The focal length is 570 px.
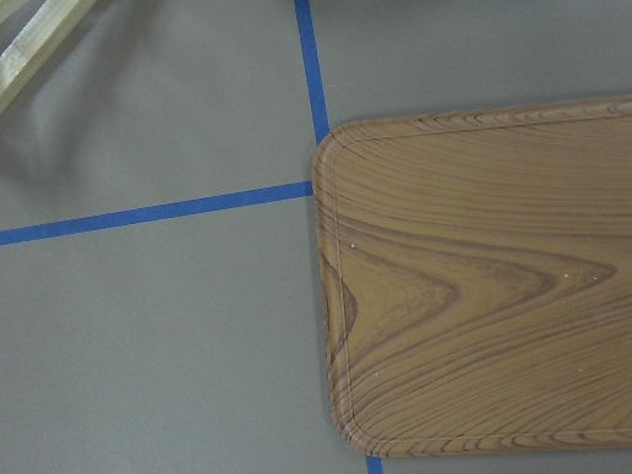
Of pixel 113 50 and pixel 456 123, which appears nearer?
pixel 456 123

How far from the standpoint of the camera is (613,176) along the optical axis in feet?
1.169

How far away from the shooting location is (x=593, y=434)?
0.361 m

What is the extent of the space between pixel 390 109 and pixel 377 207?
68 millimetres

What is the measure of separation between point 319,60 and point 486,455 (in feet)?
0.927

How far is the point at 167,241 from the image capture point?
0.394 meters

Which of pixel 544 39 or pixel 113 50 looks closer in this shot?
pixel 544 39

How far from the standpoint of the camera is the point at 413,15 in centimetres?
37.9

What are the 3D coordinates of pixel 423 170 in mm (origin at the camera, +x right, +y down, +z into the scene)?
(69, -43, 368)

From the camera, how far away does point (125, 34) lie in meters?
0.397

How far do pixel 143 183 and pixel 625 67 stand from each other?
0.329 meters

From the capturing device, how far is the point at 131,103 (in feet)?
1.302

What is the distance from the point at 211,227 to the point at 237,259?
2.8 centimetres

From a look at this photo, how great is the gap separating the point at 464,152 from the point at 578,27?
4.40 inches

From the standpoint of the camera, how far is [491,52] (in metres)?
0.374

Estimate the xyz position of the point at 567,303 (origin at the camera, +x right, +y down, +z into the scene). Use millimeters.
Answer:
(157, 41, 360)

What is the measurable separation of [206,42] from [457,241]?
0.717 ft

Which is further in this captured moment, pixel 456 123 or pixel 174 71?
pixel 174 71

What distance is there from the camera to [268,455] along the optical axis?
0.387 m

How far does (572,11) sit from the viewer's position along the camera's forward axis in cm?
36.9

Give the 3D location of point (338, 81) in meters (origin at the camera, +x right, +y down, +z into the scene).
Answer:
(0.015, -0.106, 0.384)
